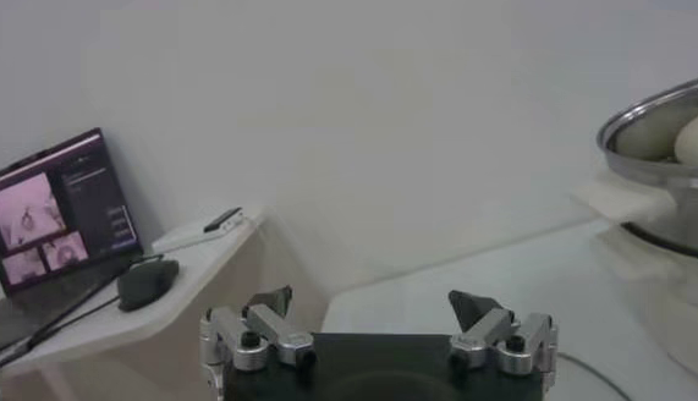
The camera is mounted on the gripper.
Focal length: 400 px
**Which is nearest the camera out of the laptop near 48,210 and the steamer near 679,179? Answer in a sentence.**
Between the steamer near 679,179 and the laptop near 48,210, the nearer to the camera turns out to be the steamer.

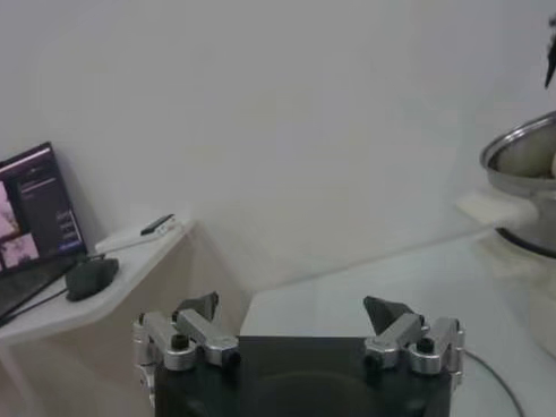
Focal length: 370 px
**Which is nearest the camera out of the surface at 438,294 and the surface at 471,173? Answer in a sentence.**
Between the surface at 471,173 and the surface at 438,294, the nearer to the camera turns out to be the surface at 438,294.

